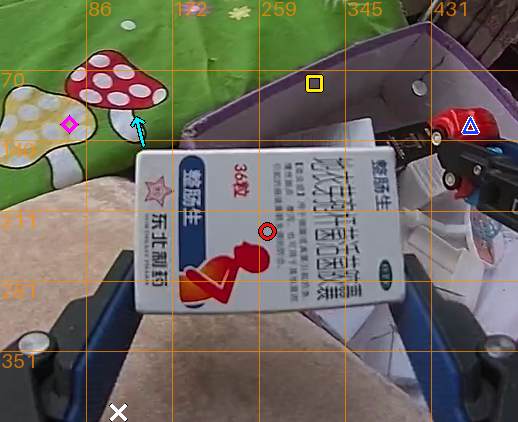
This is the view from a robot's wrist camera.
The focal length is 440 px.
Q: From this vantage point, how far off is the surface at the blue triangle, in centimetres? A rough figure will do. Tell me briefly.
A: The surface at the blue triangle sits about 23 centimetres away.
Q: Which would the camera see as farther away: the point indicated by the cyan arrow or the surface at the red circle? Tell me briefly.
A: That would be the point indicated by the cyan arrow.
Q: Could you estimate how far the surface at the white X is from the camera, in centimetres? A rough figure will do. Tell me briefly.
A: Roughly 11 centimetres from the viewpoint.
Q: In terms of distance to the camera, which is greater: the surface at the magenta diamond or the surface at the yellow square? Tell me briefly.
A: The surface at the yellow square is deeper.
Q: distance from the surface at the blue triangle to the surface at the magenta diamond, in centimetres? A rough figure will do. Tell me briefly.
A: About 23 centimetres, straight-line.
